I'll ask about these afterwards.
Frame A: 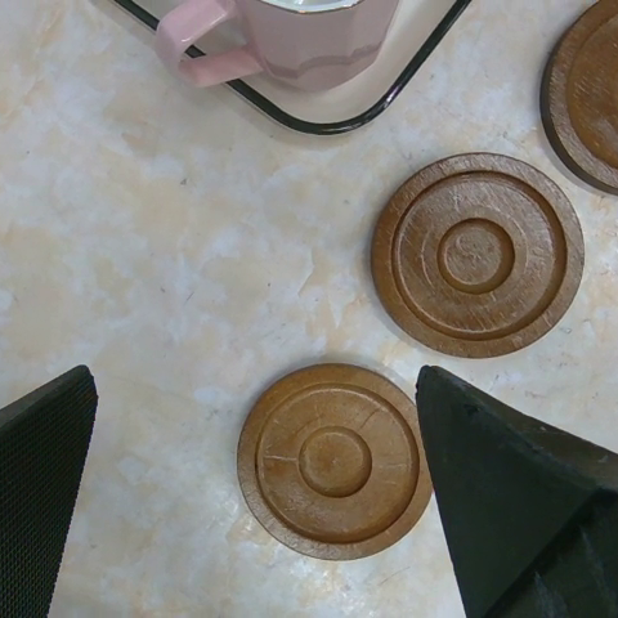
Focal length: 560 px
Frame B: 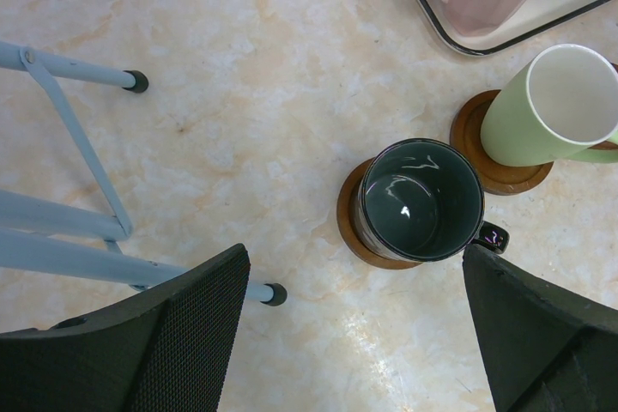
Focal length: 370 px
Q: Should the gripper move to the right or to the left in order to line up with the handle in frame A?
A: left
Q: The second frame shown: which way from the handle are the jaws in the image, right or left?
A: left
